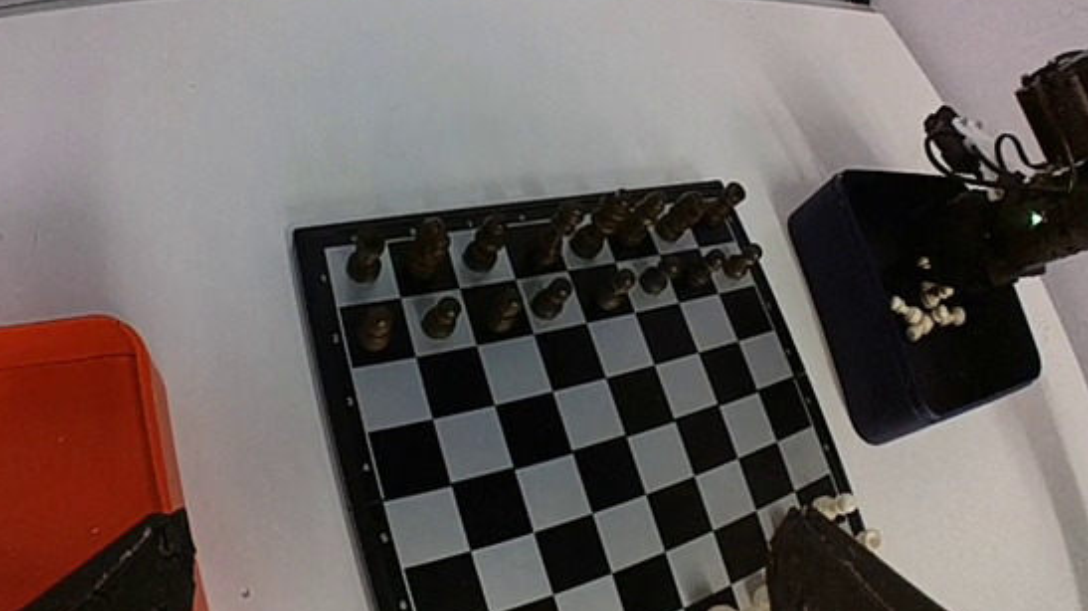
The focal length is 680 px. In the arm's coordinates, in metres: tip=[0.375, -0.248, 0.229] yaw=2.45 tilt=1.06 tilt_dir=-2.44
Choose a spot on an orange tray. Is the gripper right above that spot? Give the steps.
Orange tray: pixel (20, 444)
Going straight down, the gripper lands at: (332, 590)
Error right in the picture ≈ -0.155 m
Error up in the picture ≈ 0.043 m
Picture right, in the arm's axes = (cos(yaw), sin(yaw)) = (cos(2.45), sin(2.45)) = (-0.770, 0.638)
Picture up, in the arm's axes = (-sin(yaw), cos(yaw)) = (-0.638, -0.770)
Move = error right × picture right + error up × picture up = -0.155 × (-0.770, 0.638) + 0.043 × (-0.638, -0.770) = (0.092, -0.132) m
New position = tip + move = (0.375, -0.248) + (0.092, -0.132) = (0.467, -0.380) m
Length of the move = √(0.092² + (-0.132)²) = 0.161 m
Lined up (within 0.02 m)? 0.161 ≥ 0.02, so no
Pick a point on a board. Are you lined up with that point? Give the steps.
Board: pixel (573, 482)
Going straight down, the gripper lands at: (332, 590)
Error right in the picture ≈ 0.110 m
Error up in the picture ≈ 0.056 m
Picture right, in the arm's axes = (cos(yaw), sin(yaw)) = (cos(2.45), sin(2.45)) = (-0.770, 0.638)
Picture up, in the arm's axes = (-sin(yaw), cos(yaw)) = (-0.638, -0.770)
Move = error right × picture right + error up × picture up = 0.110 × (-0.770, 0.638) + 0.056 × (-0.638, -0.770) = (-0.120, 0.027) m
New position = tip + move = (0.375, -0.248) + (-0.120, 0.027) = (0.255, -0.221) m
Length of the move = √((-0.120)² + 0.027²) = 0.123 m
Lined up (within 0.02 m)? 0.123 ≥ 0.02, so no
